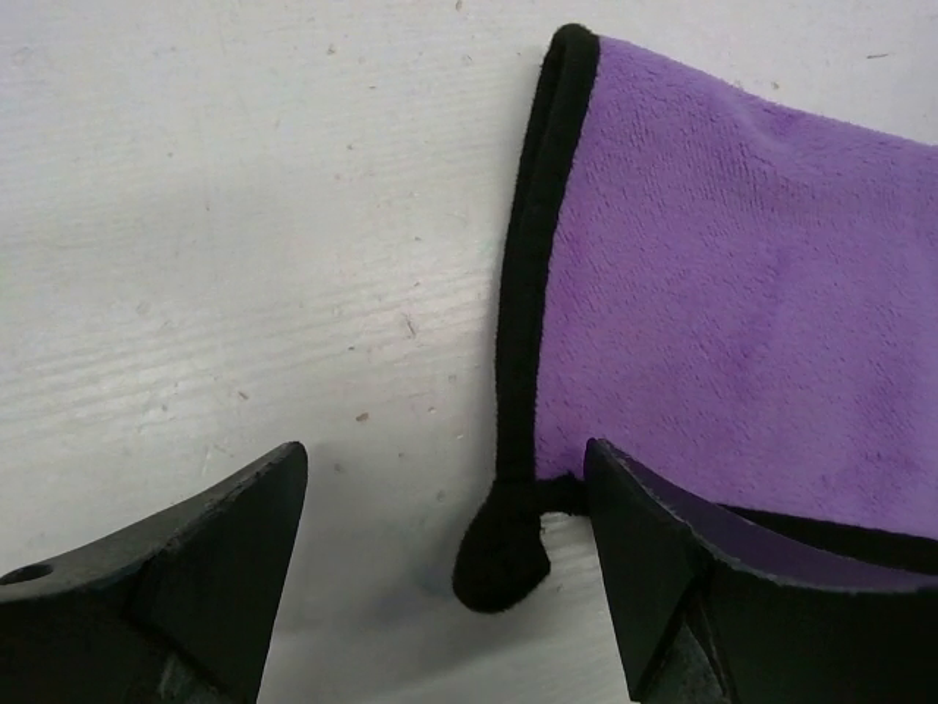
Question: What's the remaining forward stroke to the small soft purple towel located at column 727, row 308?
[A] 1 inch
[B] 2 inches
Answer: [B]

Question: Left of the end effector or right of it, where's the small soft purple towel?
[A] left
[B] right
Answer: [B]

